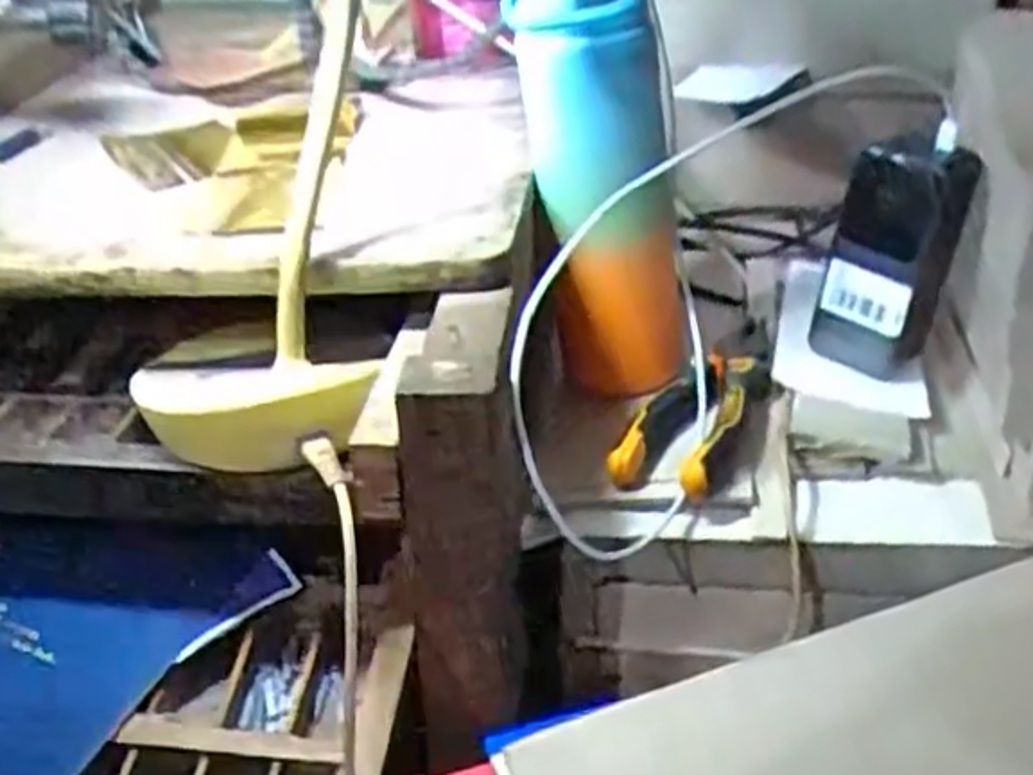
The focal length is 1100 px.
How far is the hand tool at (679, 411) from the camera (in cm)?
59.2
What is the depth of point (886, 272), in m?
0.593
